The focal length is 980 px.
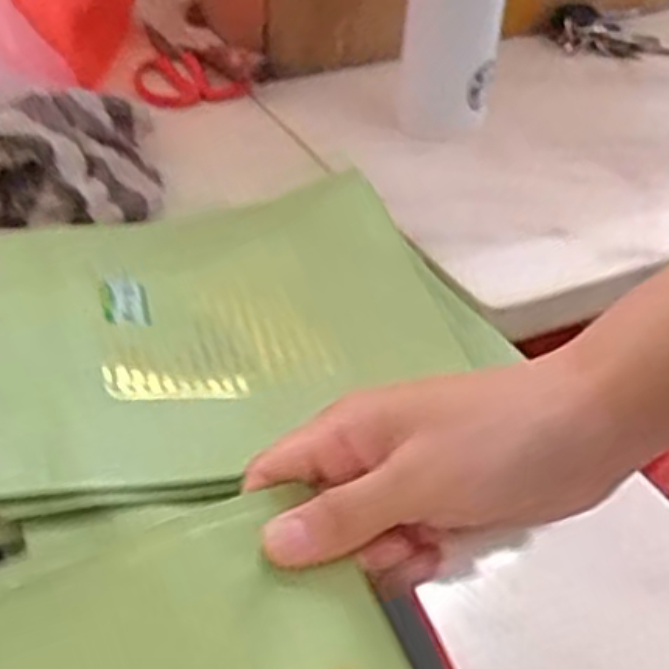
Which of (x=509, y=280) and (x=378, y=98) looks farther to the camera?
(x=378, y=98)

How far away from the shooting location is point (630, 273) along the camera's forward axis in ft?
2.101

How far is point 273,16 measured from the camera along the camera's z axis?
2.605 ft

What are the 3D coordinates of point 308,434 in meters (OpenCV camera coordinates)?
(-0.010, 0.035, 0.348)

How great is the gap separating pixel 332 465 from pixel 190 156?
0.438 meters

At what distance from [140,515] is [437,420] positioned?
16.0cm

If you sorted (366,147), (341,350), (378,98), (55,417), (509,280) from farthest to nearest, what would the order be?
1. (378,98)
2. (366,147)
3. (509,280)
4. (341,350)
5. (55,417)

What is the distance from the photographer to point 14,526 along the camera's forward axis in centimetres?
40.7

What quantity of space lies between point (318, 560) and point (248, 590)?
0.083ft

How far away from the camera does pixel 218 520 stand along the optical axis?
0.333 meters

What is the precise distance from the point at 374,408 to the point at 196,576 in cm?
8.2

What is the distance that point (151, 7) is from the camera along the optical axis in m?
0.947

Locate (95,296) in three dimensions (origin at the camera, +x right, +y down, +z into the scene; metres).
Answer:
(-0.132, -0.021, 0.528)

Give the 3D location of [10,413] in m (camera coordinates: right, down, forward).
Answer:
(-0.154, 0.038, 0.450)

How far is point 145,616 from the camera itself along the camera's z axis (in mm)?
314

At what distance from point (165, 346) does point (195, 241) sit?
0.288 ft

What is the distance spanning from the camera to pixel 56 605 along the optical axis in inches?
12.58

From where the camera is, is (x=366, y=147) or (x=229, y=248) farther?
(x=366, y=147)

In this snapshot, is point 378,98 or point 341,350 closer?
point 341,350

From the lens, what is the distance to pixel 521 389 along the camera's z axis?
326 mm

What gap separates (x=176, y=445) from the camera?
44.5 centimetres

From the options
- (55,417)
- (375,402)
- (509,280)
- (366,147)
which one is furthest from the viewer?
(366,147)

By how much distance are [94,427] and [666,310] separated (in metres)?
0.252
